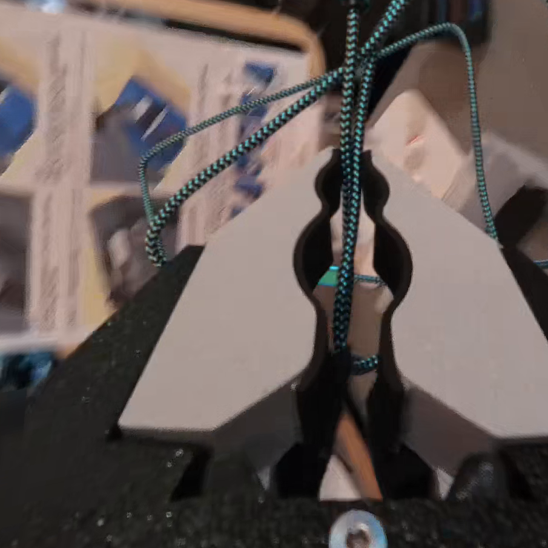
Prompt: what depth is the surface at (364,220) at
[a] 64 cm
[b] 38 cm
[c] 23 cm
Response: [a]

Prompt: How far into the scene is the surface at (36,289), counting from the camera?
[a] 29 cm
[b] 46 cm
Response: [b]

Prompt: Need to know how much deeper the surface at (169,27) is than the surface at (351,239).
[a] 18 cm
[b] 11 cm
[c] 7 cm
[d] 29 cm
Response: [d]

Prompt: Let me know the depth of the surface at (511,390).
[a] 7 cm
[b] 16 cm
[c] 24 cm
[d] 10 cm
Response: [a]

